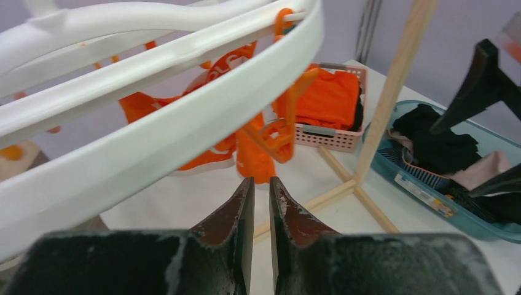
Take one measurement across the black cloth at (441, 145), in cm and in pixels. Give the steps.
Real size ≈ 17.1 cm
Edges: (416, 108), (458, 170)
Size in the image = sqrt((458 - 416)^2 + (170 - 108)^2) = 75 px
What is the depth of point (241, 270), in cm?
7.6
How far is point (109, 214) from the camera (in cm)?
60.7
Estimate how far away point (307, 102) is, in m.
0.69
